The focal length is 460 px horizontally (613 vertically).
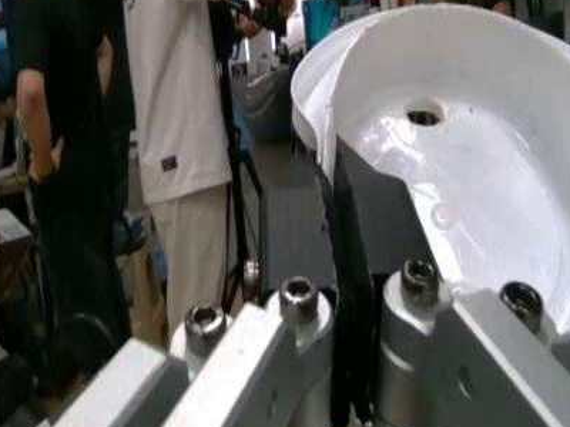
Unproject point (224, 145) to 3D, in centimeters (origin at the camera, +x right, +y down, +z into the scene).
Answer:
(-16.5, -14.1, 125.8)

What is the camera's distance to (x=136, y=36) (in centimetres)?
119.2

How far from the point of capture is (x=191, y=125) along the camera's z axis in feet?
3.936

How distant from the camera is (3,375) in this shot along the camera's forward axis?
26.5cm

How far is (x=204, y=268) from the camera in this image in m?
1.303

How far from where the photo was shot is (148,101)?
1202mm

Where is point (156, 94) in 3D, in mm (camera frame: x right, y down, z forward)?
(-337, -235, 1189)

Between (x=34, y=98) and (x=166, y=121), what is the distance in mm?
425

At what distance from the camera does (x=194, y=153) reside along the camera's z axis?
121.0cm

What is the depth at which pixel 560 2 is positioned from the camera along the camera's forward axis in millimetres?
2812

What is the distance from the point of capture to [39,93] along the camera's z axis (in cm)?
129.9

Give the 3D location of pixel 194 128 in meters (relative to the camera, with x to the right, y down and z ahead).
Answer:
(-0.237, -0.169, 1.203)

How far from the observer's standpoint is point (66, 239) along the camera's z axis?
1503 millimetres
